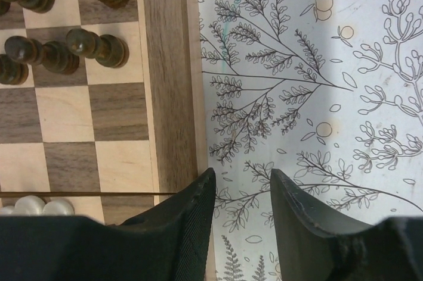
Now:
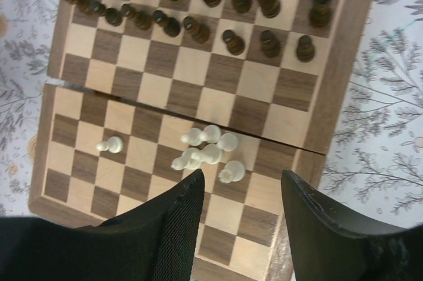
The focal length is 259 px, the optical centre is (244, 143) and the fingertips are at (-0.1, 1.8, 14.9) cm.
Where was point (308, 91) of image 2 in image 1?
[138, 110]
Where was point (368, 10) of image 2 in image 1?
out of view
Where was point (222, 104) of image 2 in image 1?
[31, 161]
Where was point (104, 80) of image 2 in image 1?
out of view
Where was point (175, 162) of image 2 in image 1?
out of view
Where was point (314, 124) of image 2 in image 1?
[163, 155]
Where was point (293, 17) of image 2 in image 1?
[78, 1]
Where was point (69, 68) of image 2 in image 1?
out of view
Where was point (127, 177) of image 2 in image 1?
out of view
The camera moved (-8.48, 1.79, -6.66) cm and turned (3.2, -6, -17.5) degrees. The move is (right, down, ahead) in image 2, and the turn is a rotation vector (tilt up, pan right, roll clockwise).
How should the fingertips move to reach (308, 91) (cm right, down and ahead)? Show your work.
Same point in image 1: (138, 110)
Lens distortion: small
Corrected for the turn = (138, 110) rotated by (-3.2, 6, 17.5) degrees = (181, 100)
Shift in x = 181 - 308 = -127 px
Pixels from centre = 181 - 244 = -63 px
Depth = (focal length · move right - pixels from centre · move ahead) / shift = (259 · (-8.48) - (-63) · (-6.66)) / (-127) = (-2196.32 - 419.58) / (-127) = -2615.9 / (-127) = 20.6 cm
Right of the camera = (x - centre x) · depth / focal length = (308 - 244) · 20.6 / 259 = 5.1 cm
Down from the camera = (y - centre y) · depth / focal length = (91 - 143) · 20.6 / 259 = -4.1 cm
Offset = (right, down, depth) - fingertips = (5.1, -4.1, 20.6) - (-0.1, 1.8, 14.9) = (5.2, -5.9, 5.7) cm
Is that point where the fingertips would close? no
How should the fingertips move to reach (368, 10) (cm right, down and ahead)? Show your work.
Same point in image 1: out of view, so can't triangulate
Estimated depth ≈ 19.3 cm
Right of the camera ≈ 9.3 cm
Down from the camera ≈ -10.1 cm
Offset = (right, down, depth) - fingertips = (9.3, -10.1, 19.3) - (-0.1, 1.8, 14.9) = (9.4, -11.9, 4.4) cm
Is that point where the fingertips would close? no
